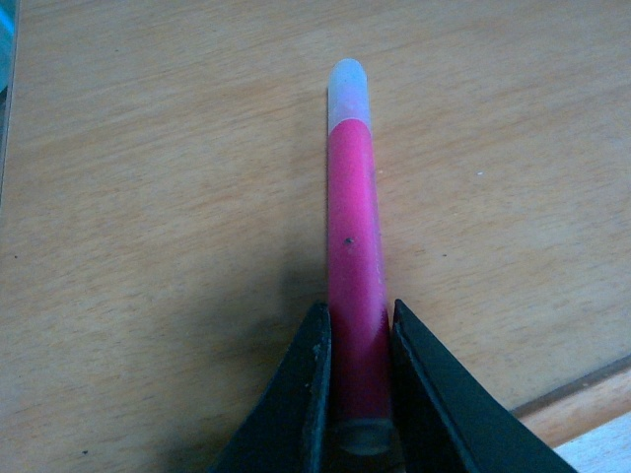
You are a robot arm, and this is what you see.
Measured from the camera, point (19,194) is 14.3 cm away.
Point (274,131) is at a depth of 15.3 cm.
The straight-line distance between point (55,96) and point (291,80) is 10.6 cm.
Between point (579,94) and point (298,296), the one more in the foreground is point (298,296).
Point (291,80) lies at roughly 17.0 cm from the camera.
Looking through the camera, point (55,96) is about 17.5 cm away.
